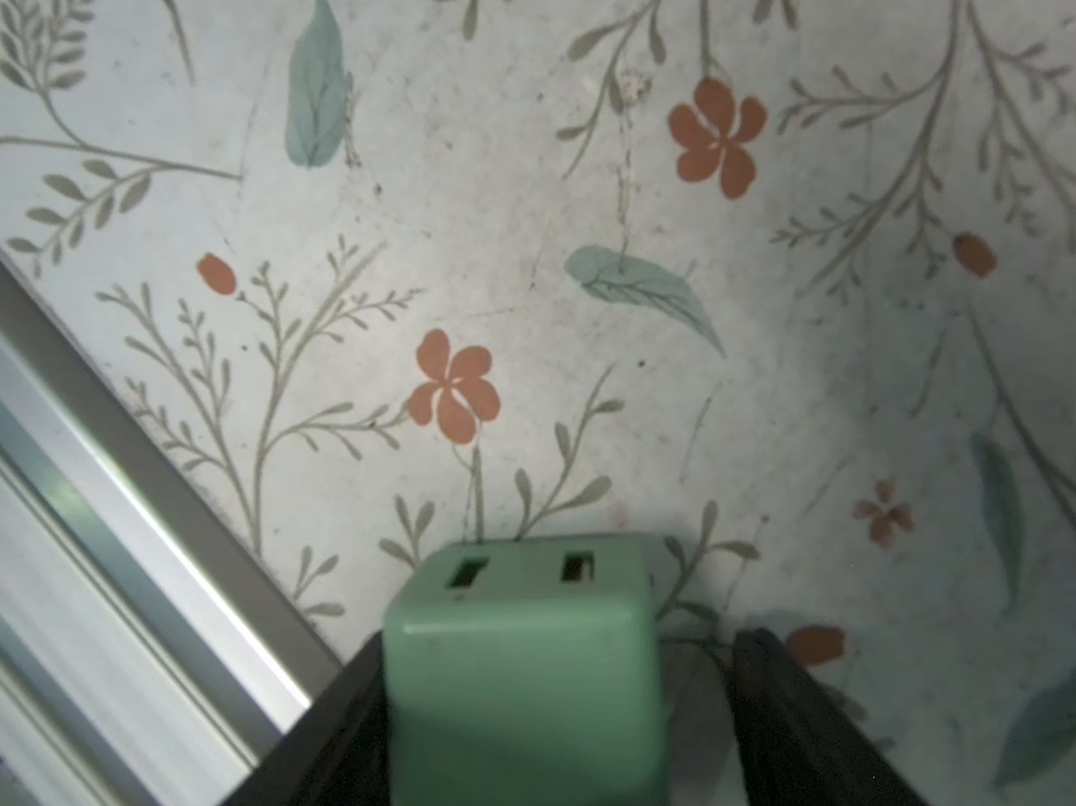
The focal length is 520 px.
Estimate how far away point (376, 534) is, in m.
0.100
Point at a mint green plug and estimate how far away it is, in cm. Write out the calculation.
Location: (519, 634)
Opposite edges: (387, 698), (661, 683)
Apparent span = sqrt((661 - 387)^2 + (698 - 683)^2) = 274 px
Physical span: about 3.8 cm
Depth = focal length * physical span / apparent span = 520 * 3.8 / 274 = 7.2 cm
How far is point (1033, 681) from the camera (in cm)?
9.5
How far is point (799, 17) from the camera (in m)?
0.092
